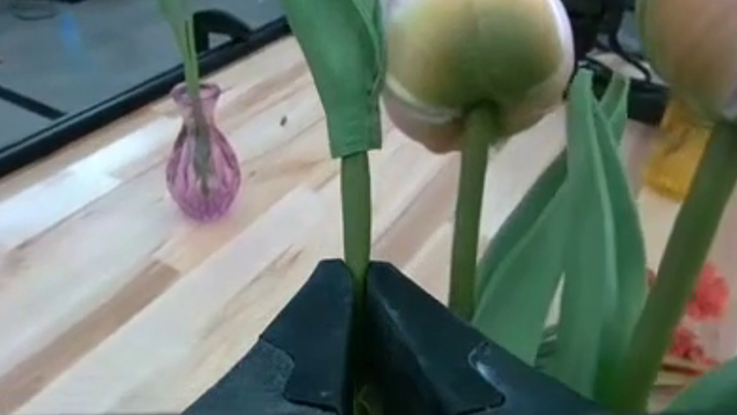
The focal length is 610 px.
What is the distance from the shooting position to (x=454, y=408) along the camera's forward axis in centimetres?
6.2

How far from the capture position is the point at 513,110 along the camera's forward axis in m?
0.11

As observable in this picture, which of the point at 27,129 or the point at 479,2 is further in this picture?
the point at 27,129

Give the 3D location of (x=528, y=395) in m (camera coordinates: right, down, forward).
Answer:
(0.016, 0.019, 0.064)

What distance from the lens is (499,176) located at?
0.60m

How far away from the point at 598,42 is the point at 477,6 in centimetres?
73.3

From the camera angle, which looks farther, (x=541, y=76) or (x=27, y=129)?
(x=27, y=129)

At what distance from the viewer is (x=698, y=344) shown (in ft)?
1.42

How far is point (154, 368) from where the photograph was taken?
1.259 ft

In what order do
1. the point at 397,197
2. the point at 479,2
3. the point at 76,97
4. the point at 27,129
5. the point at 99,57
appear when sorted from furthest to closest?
the point at 99,57 > the point at 76,97 > the point at 27,129 > the point at 397,197 > the point at 479,2

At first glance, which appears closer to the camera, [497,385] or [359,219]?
[497,385]

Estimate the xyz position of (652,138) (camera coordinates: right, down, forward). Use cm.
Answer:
(29.6, -7.3, 67.5)

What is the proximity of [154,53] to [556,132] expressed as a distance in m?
2.55

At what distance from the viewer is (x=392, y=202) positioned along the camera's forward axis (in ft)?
1.80

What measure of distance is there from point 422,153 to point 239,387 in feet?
1.85

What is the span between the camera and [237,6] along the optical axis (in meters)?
3.39

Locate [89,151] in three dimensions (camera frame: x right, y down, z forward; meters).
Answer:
(-0.275, -0.055, 0.576)

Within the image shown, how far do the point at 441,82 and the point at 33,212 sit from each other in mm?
489

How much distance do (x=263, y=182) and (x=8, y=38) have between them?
3.00 metres

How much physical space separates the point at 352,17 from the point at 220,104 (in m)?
0.60

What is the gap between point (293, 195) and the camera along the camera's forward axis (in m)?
0.55

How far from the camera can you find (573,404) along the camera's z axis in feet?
0.21

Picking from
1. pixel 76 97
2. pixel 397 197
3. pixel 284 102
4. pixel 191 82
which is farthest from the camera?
pixel 76 97
